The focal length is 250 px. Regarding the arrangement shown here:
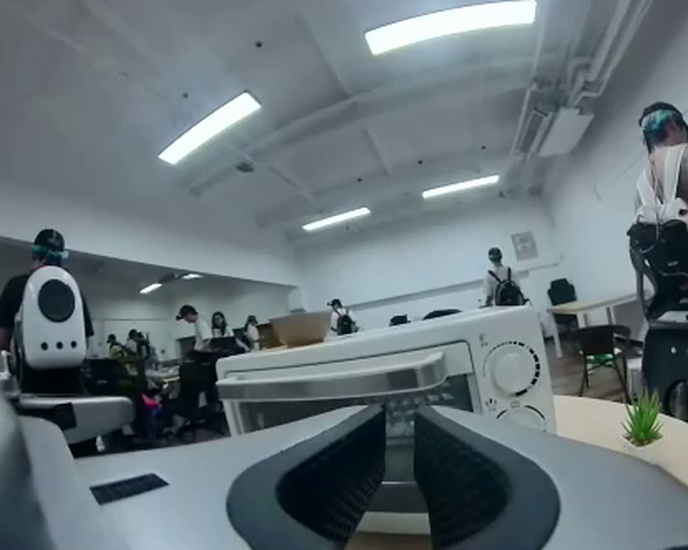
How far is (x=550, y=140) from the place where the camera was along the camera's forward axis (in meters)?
2.304

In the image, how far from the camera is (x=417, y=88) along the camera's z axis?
238.1cm

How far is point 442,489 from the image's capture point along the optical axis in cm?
7.3

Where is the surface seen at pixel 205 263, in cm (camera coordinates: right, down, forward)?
(-214.0, -18.1, 379.8)

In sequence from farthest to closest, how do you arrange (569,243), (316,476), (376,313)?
1. (376,313)
2. (569,243)
3. (316,476)

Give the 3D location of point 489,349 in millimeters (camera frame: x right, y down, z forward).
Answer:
(131, 70, 198)

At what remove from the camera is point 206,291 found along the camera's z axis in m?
5.139

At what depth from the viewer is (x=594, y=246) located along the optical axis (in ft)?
8.269

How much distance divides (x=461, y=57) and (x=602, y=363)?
327.9cm

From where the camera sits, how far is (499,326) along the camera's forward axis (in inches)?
7.74

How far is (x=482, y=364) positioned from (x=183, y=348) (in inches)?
257.18

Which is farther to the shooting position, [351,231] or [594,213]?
[351,231]

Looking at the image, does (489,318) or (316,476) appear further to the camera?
(489,318)

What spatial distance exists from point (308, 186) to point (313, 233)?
159.6 centimetres

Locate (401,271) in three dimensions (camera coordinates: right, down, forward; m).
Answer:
(1.143, -0.069, 4.952)

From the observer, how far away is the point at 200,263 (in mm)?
3714

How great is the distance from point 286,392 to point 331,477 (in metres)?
0.190

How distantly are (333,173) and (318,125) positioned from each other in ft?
3.631

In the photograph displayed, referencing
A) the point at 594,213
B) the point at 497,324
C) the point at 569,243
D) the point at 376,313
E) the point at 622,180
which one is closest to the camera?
the point at 497,324

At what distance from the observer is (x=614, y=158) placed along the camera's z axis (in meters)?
1.725

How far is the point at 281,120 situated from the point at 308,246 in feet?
10.479

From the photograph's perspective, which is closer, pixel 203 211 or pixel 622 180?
pixel 622 180

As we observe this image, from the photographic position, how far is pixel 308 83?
2457 mm
